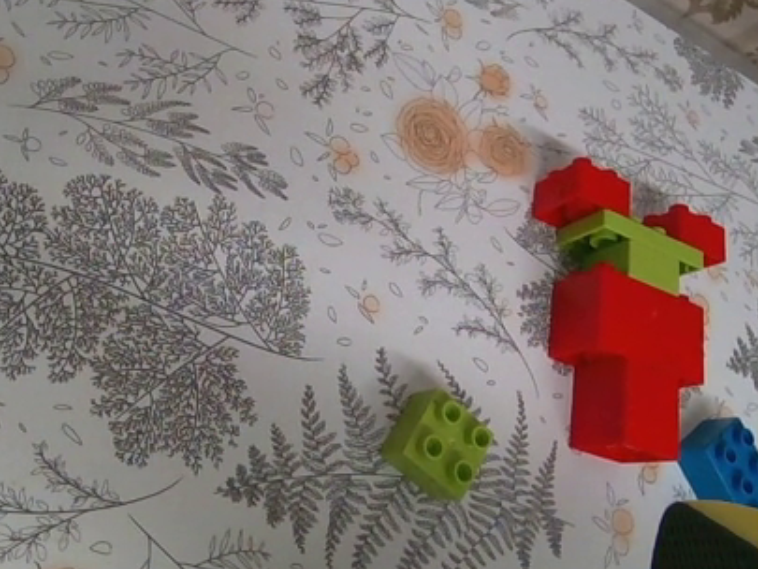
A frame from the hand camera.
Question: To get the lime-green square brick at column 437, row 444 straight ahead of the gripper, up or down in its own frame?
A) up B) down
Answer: B

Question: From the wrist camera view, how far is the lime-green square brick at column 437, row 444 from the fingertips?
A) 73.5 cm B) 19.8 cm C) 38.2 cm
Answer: B

